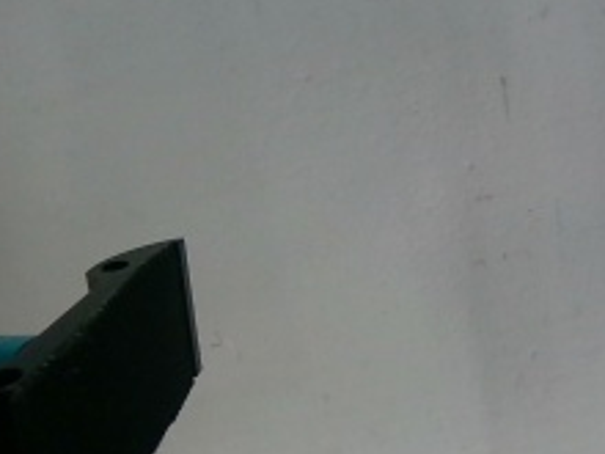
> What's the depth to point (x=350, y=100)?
9 in.
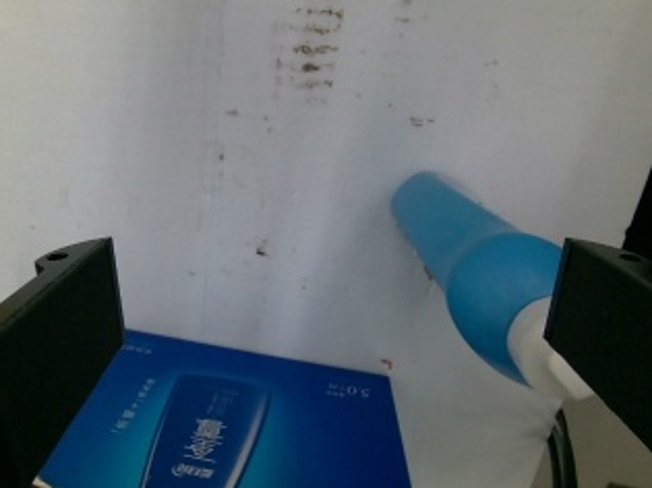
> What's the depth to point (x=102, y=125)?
12 in.
